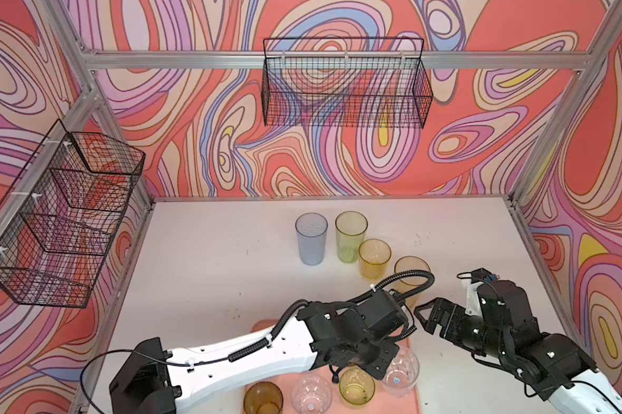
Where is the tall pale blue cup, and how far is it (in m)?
(311, 227), 1.043 m
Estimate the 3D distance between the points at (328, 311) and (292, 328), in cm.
6.1
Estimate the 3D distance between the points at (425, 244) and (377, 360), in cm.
54.2
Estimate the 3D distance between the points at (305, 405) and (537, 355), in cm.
48.6
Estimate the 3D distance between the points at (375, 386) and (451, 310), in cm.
23.2
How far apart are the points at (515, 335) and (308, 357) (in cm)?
30.8
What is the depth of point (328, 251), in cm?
109.6
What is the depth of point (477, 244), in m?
1.116
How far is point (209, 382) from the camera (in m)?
0.438
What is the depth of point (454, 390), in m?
0.851
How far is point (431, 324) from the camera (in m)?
0.692
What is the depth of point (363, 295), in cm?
59.4
